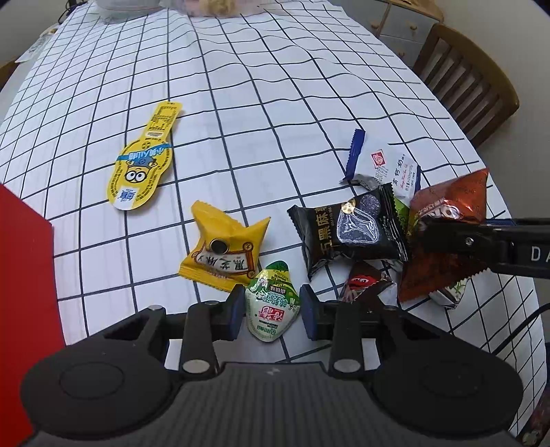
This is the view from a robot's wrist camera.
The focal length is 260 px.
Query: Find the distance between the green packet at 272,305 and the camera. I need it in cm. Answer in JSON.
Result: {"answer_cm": 13.4}
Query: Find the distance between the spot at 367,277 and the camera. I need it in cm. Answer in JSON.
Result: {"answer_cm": 15.5}
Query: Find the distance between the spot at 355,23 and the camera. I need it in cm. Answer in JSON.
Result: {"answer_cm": 36.8}
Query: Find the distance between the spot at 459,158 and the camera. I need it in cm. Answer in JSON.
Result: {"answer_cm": 24.7}
